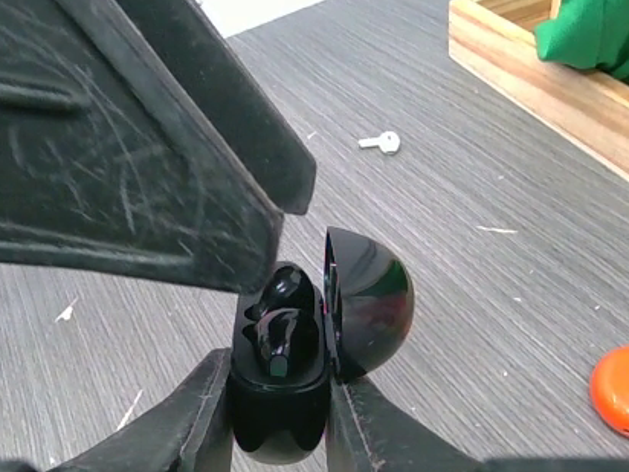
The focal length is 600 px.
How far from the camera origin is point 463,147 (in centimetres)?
47.0

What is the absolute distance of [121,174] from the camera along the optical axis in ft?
0.289

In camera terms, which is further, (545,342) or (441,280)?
(441,280)

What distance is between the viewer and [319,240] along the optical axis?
41.2cm

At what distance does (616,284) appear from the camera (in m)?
0.350

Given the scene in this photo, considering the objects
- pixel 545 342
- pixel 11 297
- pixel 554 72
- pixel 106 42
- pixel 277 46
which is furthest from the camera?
pixel 277 46

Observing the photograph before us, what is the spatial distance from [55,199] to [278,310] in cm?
5.0

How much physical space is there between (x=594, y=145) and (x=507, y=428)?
23.4cm

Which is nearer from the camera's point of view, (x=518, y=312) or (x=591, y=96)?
(x=518, y=312)

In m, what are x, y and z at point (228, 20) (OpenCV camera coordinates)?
(-0.103, -0.254, 0.733)

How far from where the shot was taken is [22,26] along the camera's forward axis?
8.4 cm

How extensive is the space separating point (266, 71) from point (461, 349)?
1.259 feet

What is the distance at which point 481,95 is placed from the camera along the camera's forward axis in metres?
0.521

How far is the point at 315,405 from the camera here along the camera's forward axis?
4.55 inches

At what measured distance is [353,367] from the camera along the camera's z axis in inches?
4.47

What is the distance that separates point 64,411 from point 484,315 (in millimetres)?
250

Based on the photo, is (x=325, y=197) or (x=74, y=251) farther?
(x=325, y=197)

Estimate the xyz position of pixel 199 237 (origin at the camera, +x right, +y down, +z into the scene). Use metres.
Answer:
(-0.018, 0.000, 0.091)

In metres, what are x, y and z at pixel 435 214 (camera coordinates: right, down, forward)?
(0.083, -0.014, 0.417)

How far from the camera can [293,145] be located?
5.22 inches

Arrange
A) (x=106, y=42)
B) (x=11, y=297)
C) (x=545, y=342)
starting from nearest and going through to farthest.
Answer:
(x=106, y=42) → (x=545, y=342) → (x=11, y=297)

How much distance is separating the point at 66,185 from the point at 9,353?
1.113 feet

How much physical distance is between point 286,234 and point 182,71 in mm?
299
